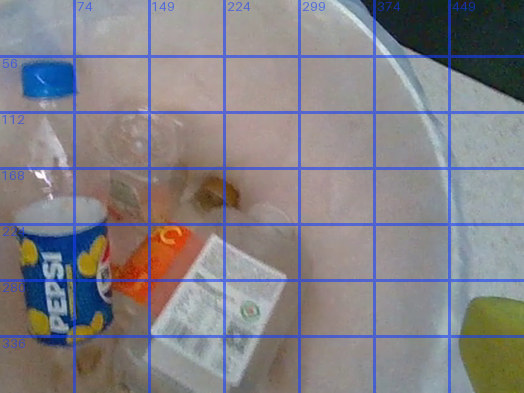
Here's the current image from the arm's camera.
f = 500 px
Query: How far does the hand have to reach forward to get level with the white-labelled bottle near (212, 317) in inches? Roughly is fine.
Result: 6
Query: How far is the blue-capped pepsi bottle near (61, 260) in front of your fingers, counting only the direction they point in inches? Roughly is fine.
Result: 6
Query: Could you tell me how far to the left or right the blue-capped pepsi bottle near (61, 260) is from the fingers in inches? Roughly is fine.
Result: left: 3
